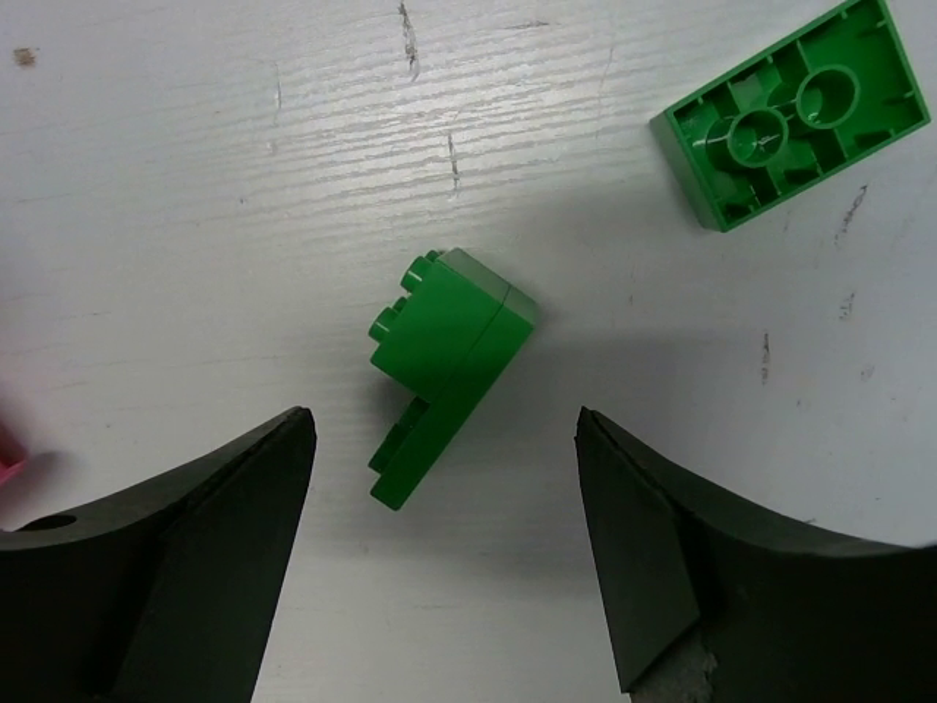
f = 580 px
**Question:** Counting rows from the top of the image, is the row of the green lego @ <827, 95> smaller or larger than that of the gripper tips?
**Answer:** smaller

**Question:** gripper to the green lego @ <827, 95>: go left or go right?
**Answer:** right

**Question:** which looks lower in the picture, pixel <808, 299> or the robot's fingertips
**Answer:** the robot's fingertips

